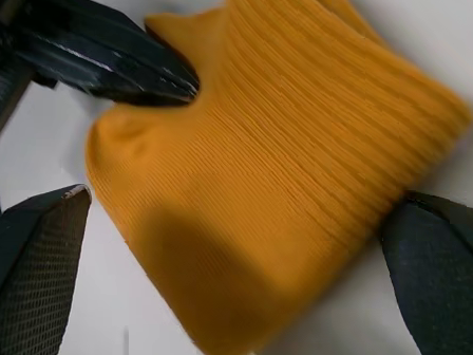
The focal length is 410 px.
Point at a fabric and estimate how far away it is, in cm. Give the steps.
Location: (244, 193)
Edges: (134, 253), (363, 21)
Size in the image = √((363 - 134)² + (253 - 21)²) = 326 px
Physical size ≈ 8.8 cm
Depth = focal length · physical size / size in the image = 410 · 8.8 / 326 = 11.1 cm
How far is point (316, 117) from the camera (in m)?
0.096
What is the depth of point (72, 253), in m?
0.091
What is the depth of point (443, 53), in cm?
9.6
